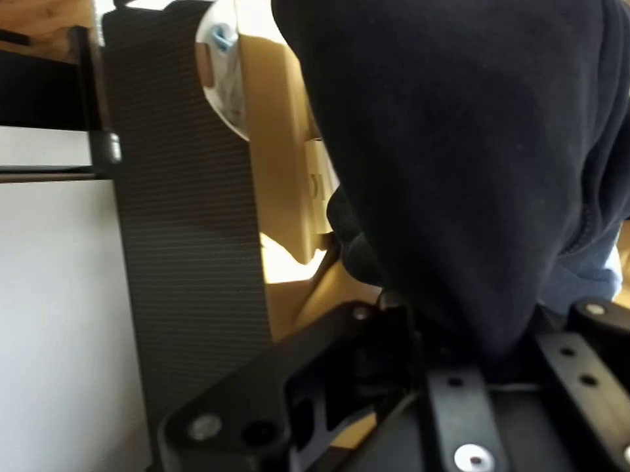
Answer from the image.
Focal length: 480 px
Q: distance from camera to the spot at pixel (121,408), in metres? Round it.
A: 2.06 m
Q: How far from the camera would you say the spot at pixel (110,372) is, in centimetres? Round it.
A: 201 cm
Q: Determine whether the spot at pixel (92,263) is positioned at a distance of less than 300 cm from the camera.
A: yes
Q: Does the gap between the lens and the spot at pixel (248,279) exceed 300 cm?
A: no
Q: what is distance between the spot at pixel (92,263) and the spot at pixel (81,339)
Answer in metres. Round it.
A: 0.29 m
